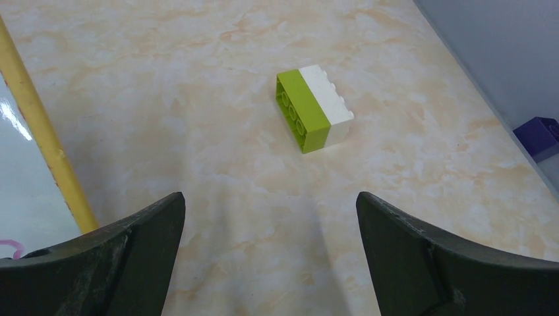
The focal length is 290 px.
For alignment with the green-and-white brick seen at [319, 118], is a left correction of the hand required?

No.

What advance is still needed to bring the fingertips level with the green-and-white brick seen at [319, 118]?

Around 3.3 inches.

